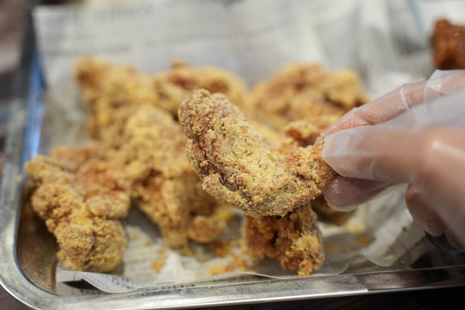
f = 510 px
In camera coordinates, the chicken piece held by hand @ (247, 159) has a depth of 0.229 m.
